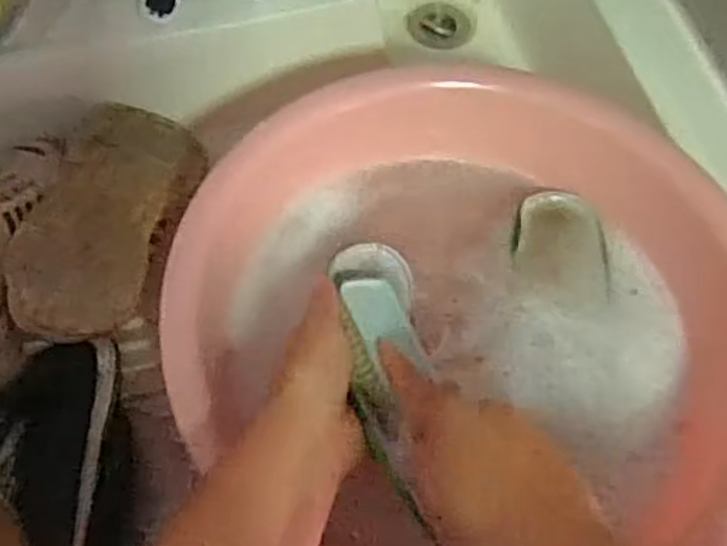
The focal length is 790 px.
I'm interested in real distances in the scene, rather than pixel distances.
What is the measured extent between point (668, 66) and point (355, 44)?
247mm

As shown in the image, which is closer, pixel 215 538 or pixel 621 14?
pixel 215 538

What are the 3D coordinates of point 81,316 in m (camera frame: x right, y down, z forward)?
(-0.173, 0.027, 0.470)

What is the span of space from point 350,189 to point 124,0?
0.245 metres

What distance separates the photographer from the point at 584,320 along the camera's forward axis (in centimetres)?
58.1

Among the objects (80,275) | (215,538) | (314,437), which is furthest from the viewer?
(80,275)

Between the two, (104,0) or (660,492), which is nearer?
(660,492)

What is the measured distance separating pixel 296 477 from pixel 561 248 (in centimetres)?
28.8

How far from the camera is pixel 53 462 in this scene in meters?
0.437

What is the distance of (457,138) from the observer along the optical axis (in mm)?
647

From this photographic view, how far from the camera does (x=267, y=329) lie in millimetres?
555

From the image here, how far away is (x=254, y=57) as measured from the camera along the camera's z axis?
0.665 meters

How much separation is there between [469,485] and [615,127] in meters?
0.311

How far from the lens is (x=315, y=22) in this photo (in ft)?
2.193

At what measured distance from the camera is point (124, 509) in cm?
44.6

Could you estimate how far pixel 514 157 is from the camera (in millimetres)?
647

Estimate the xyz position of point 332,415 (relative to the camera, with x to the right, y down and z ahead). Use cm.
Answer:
(-1.9, 8.0, 45.5)

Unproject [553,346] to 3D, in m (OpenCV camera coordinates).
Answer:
(0.125, 0.048, 0.568)

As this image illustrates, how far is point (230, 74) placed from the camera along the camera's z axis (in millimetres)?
665

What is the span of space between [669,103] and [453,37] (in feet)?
0.778

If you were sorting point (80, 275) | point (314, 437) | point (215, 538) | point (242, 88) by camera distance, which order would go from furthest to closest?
point (242, 88) → point (80, 275) → point (314, 437) → point (215, 538)

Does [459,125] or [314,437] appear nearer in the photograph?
[314,437]

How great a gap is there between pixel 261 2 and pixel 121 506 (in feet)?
1.358
